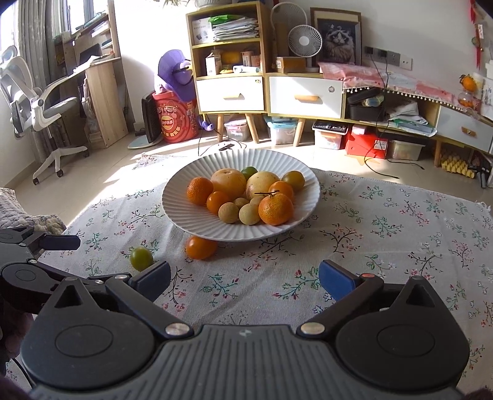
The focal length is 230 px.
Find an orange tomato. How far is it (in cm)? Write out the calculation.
Position in the image: (197, 247)
Endpoints: (185, 245), (214, 252)
Apparent size = √((214 − 185)² + (252 − 245)²) = 30 px
Real size ≈ 3.4 cm
Depth = focal length × real size / apparent size = 230 × 3.4 / 30 = 26.1 cm
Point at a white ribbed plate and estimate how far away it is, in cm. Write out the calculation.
Position in the image: (196, 220)
Endpoints: (162, 200), (320, 190)
Apparent size = √((320 − 162)² + (200 − 190)²) = 158 px
Real size ≈ 20.2 cm
Depth = focal length × real size / apparent size = 230 × 20.2 / 158 = 29.4 cm
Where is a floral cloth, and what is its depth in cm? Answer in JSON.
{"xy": [396, 232], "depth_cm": 25.7}
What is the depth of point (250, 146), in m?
1.24
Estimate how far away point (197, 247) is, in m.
0.25
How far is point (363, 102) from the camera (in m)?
0.90
